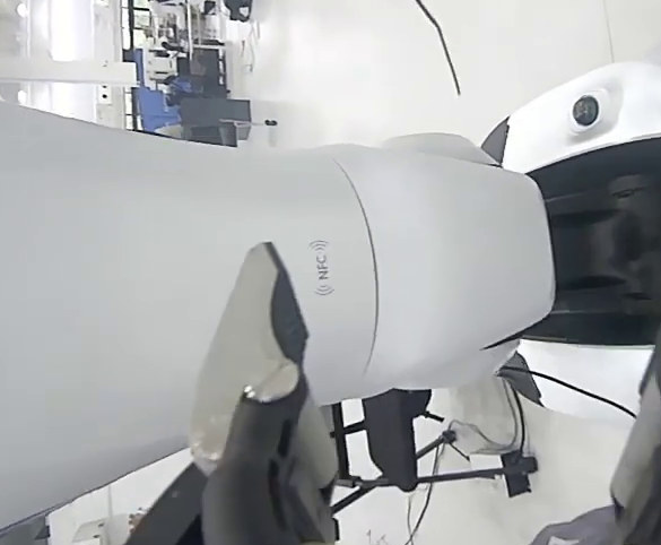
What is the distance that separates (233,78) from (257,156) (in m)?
4.897

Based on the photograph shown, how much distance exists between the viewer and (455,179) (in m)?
0.435

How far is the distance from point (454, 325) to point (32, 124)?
12.12 inches

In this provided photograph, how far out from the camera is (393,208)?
405 millimetres

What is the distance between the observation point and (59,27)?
493.7 centimetres

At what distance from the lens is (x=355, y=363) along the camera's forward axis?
402 mm

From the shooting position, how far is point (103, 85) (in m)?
5.058

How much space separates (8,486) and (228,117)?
4.617 metres

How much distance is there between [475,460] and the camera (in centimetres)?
178.1

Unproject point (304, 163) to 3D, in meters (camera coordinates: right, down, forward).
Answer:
(-0.019, -0.081, 0.416)

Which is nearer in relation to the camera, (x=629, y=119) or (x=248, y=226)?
(x=248, y=226)

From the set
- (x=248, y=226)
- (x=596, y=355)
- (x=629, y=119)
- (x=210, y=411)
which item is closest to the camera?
(x=210, y=411)

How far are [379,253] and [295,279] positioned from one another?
6.4 cm

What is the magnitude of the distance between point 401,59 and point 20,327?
221.5 centimetres

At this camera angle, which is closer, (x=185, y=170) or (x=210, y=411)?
(x=210, y=411)

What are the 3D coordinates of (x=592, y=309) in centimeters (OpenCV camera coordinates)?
(42.4, 6.5, 82.7)

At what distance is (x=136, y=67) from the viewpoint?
4.865 metres

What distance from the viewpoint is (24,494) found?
30.5cm

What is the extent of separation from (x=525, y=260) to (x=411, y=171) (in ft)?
0.439

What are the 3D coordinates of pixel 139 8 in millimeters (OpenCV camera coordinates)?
(-1615, -2231, 4798)

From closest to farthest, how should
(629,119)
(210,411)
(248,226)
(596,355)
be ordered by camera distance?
(210,411) < (248,226) < (629,119) < (596,355)

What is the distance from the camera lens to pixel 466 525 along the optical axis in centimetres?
192.9

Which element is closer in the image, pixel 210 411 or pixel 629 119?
pixel 210 411
